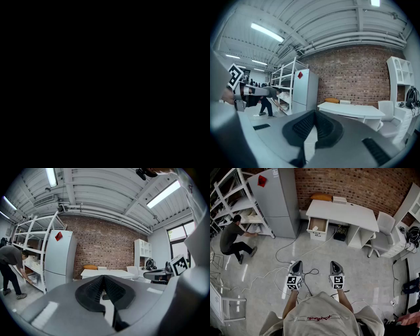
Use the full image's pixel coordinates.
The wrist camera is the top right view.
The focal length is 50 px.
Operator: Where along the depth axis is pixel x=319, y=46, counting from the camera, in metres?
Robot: Roughly 1.574 m
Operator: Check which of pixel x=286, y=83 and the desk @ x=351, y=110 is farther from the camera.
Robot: Pixel x=286, y=83
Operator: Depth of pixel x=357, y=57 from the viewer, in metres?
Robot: Roughly 1.126 m
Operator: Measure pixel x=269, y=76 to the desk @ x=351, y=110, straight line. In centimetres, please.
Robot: Roughly 771.6 cm
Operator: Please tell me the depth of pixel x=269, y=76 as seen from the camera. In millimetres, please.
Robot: Roughly 4975 mm
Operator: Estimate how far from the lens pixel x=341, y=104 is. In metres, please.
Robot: Roughly 1.092 m
